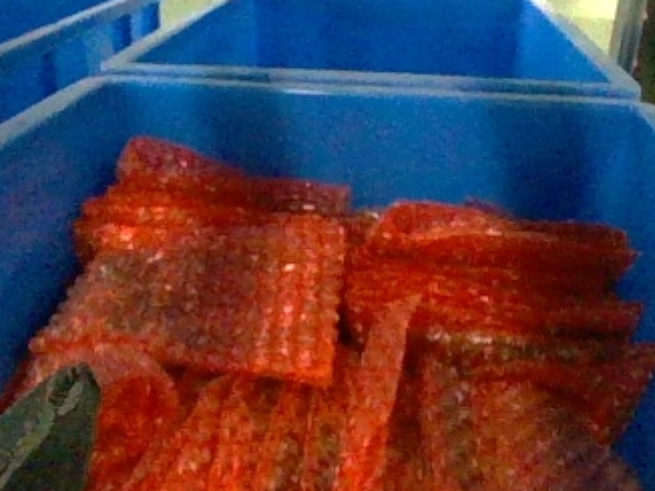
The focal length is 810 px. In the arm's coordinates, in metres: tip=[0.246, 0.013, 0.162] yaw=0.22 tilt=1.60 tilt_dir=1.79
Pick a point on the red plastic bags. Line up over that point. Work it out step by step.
Red plastic bags: pixel (352, 403)
Going straight down, the gripper lands: below the image
Offset right in the image ~ -0.008 m
Offset up in the image ~ 0.172 m
Image right, in the arm's axes = (cos(yaw), sin(yaw)) = (cos(0.22), sin(0.22)) = (0.976, 0.218)
Image up, in the arm's axes = (-sin(yaw), cos(yaw)) = (-0.218, 0.976)
Move = offset right * image right + offset up * image up = -0.008 * (0.976, 0.218) + 0.172 * (-0.218, 0.976) = (-0.045, 0.166) m
Goal = tip + move = (0.246, 0.013) + (-0.045, 0.166) = (0.201, 0.179) m
Distance to move = sqrt((-0.045)**2 + 0.166**2) = 0.172 m
Lined up before the move (within 0.02 m)? 0.172 >= 0.02, so no
